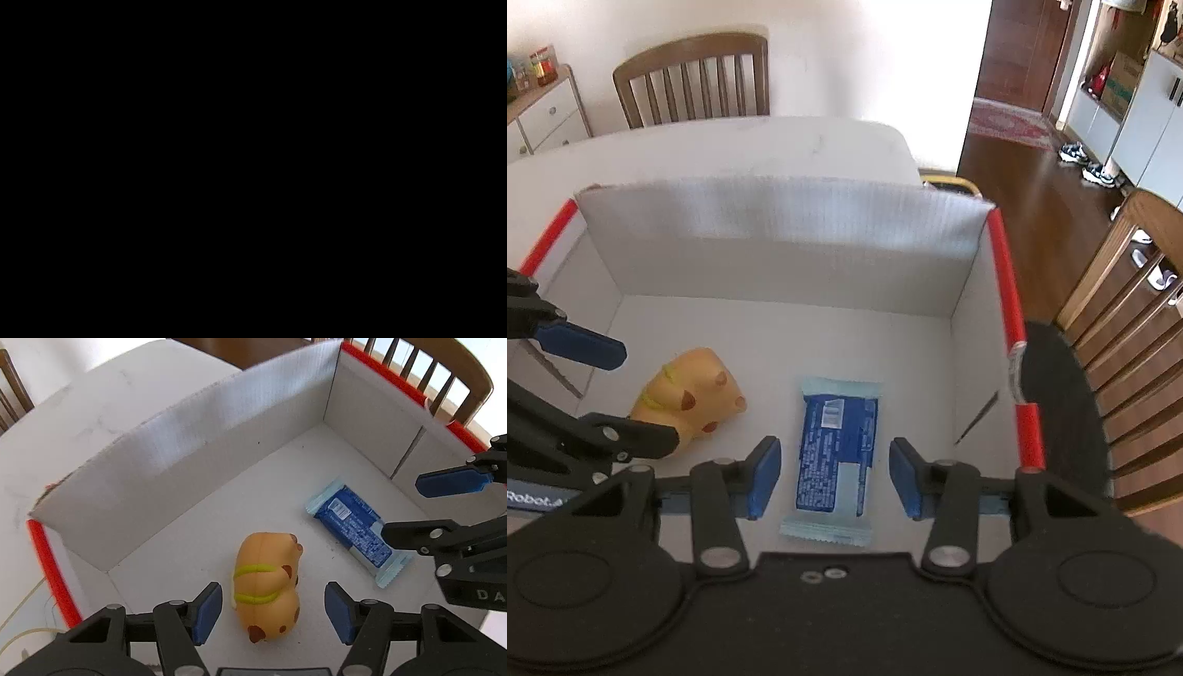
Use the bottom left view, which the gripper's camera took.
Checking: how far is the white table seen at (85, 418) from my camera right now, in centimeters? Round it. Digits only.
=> 30
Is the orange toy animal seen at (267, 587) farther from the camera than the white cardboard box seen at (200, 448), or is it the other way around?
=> white cardboard box
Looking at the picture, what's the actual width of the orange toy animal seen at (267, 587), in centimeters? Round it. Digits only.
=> 4
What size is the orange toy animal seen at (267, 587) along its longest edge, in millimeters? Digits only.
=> 74
